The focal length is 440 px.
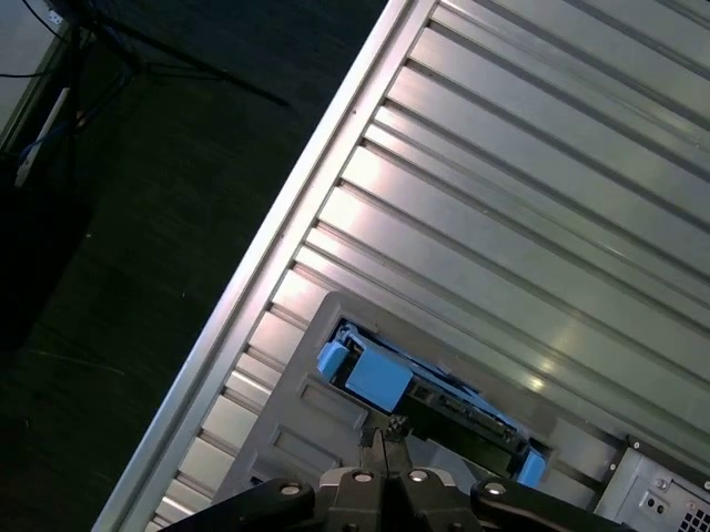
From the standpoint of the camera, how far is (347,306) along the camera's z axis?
356 mm

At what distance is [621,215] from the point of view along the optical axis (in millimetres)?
370

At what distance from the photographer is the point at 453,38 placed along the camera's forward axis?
37.4 cm

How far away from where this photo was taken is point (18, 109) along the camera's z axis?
1.06 m

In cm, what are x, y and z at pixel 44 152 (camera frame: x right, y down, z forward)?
(-84.4, -32.3, 118.0)

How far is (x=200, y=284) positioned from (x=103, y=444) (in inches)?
19.60

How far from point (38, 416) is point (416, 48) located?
132.4 centimetres

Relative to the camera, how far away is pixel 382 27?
37.2cm

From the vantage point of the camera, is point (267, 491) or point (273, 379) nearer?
point (267, 491)

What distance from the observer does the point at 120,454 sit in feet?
3.79

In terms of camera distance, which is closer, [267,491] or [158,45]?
[267,491]

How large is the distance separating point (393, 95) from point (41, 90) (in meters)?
1.13

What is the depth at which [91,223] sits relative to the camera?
1.18 meters

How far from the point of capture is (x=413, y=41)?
373 mm

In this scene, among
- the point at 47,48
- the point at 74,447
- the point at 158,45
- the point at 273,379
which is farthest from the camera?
the point at 74,447

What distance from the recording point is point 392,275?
1.207 ft

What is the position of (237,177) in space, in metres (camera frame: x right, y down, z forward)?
(-0.319, -0.253, 1.191)

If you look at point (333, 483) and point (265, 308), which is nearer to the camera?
point (333, 483)

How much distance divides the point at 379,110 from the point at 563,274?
0.21 meters

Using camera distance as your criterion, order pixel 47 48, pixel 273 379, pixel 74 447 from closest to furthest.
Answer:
pixel 273 379, pixel 47 48, pixel 74 447

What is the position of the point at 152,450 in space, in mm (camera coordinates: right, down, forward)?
(-167, 148, 358)

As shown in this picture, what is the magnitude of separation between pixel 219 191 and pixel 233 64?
358 millimetres
